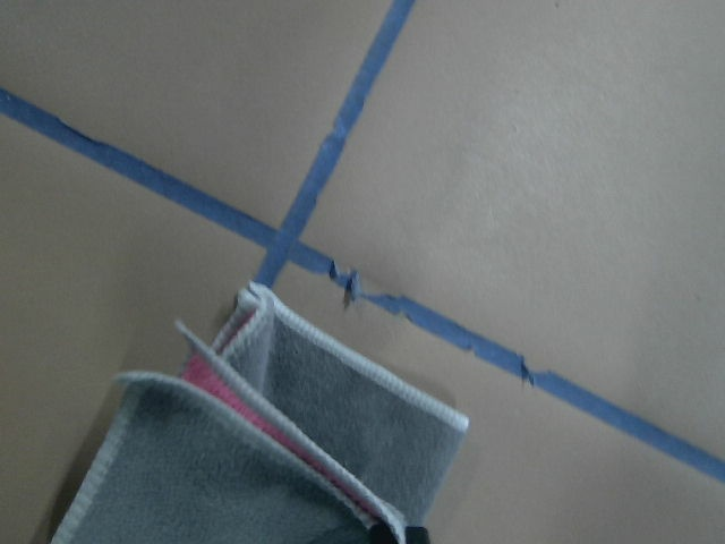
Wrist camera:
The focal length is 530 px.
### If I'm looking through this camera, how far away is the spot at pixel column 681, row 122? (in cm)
29.2 cm

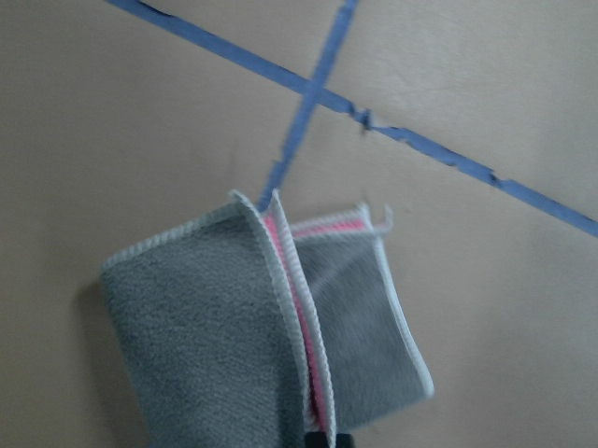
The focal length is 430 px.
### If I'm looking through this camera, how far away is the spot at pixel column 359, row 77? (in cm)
26.7 cm

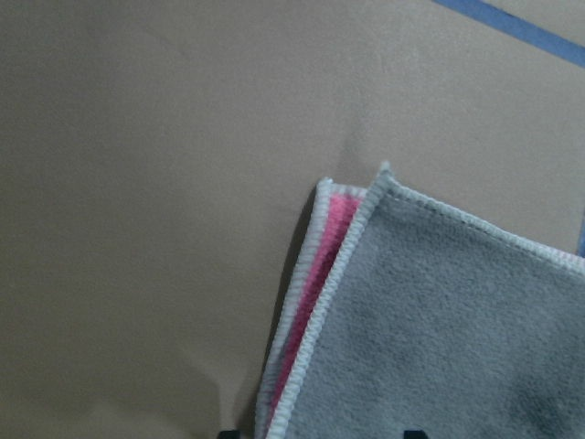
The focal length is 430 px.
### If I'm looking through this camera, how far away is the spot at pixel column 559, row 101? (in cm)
20.4 cm

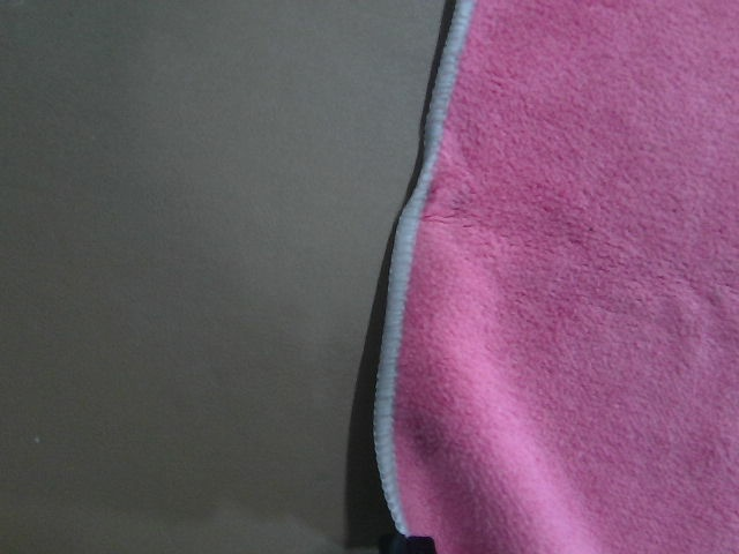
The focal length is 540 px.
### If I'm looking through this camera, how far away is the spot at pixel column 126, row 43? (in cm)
15.9 cm

